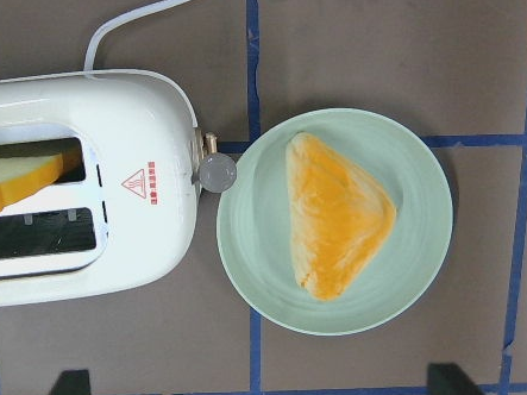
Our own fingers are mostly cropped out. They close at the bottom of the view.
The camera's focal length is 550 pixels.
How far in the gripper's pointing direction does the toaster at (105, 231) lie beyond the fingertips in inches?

Approx. 6.6 in

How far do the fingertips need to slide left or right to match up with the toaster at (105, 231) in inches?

Left 3.0 in

